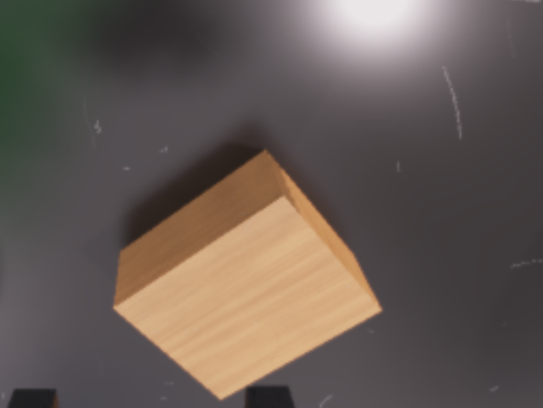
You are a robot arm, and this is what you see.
If I'm looking through this camera, how far away is point column 325, row 269?
Options: 47.6 cm | 19.2 cm | 30.2 cm

19.2 cm

If I'm looking through this camera, how far away is point column 168, row 228?
Options: 12.7 cm | 20.2 cm

20.2 cm

If I'm looking through this camera, how far away is point column 59, row 117?
Options: 11.7 cm | 27.1 cm | 17.8 cm | 7.7 cm

17.8 cm

If I'm looking through this camera, how far away is point column 359, row 226?
Options: 34.4 cm | 22.6 cm

22.6 cm

If I'm looking through this camera, how far away is point column 314, row 400?
Options: 84.3 cm | 16.1 cm | 27.9 cm | 48.5 cm

27.9 cm

If I'm looking through this camera, how far away is point column 211, row 119?
Options: 36.8 cm | 18.9 cm

18.9 cm

Point column 359, row 226 to point column 314, row 400, how far?
Options: 10.3 cm | 4.9 cm

10.3 cm

Measure the straight-line distance from point column 59, row 117 to point column 211, row 119.
Options: 14.3 cm | 5.4 cm | 8.8 cm | 3.3 cm

5.4 cm

